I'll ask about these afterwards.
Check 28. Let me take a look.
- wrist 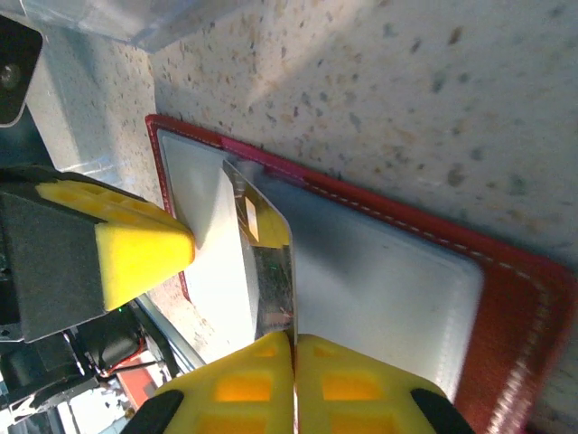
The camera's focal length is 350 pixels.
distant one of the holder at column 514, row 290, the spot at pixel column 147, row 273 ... the spot at pixel column 147, row 273
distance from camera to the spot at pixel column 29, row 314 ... 130 mm
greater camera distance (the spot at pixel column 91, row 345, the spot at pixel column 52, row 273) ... the spot at pixel column 91, row 345
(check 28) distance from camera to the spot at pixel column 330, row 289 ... 96 mm
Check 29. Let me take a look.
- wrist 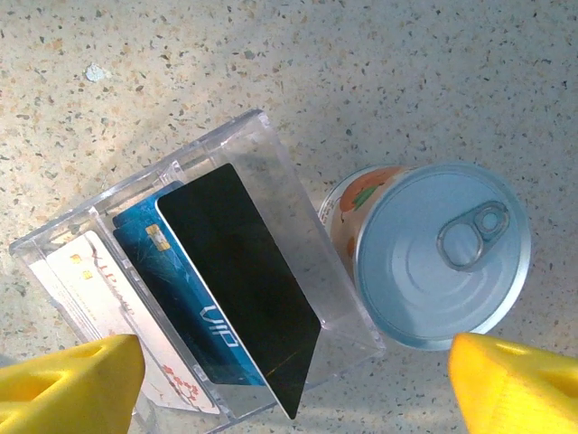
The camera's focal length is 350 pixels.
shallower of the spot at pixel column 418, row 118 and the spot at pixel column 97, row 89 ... the spot at pixel column 97, row 89
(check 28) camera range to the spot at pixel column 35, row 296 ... 128 mm
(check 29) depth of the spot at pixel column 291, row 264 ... 188 mm
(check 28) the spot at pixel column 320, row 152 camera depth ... 86 mm
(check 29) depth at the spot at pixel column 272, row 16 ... 171 mm
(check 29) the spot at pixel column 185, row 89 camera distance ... 168 mm
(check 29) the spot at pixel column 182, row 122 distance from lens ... 170 mm
